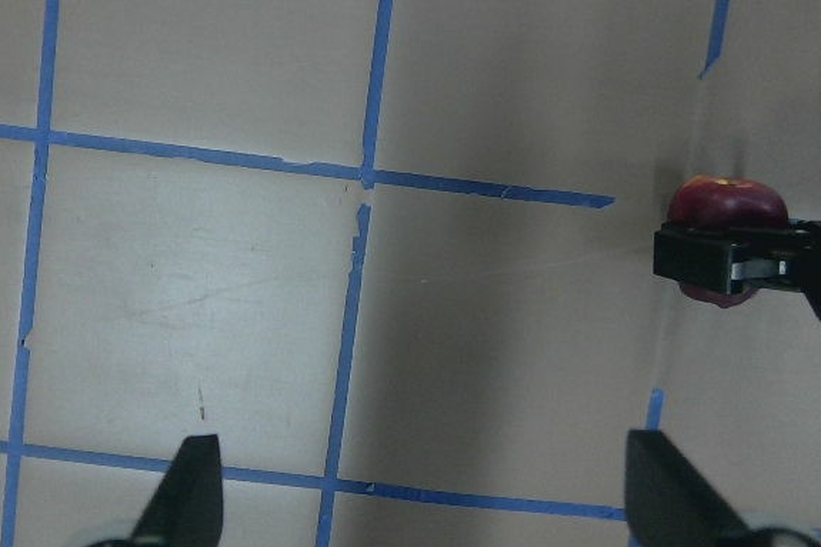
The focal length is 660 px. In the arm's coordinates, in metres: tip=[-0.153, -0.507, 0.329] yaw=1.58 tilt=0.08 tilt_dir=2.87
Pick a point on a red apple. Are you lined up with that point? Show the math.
Red apple: at (724, 203)
Where the gripper would land: (378, 270)
Gap right in the image: about 0.221 m
Gap up in the image: about 0.048 m
Image right, in the arm's axes = (cos(yaw), sin(yaw)) = (cos(1.58), sin(1.58)) = (-0.009, 1.000)
Image up, in the arm's axes = (-sin(yaw), cos(yaw)) = (-1.000, -0.009)
Move = gap right * image right + gap up * image up = 0.221 * (-0.009, 1.000) + 0.048 * (-1.000, -0.009) = (-0.050, 0.221) m
New position = tip + move = (-0.153, -0.507) + (-0.050, 0.221) = (-0.203, -0.286) m
Distance to move = sqrt((-0.050)^2 + 0.221^2) = 0.227 m
Lined up (within 0.02 m)? 0.227 >= 0.02, so no
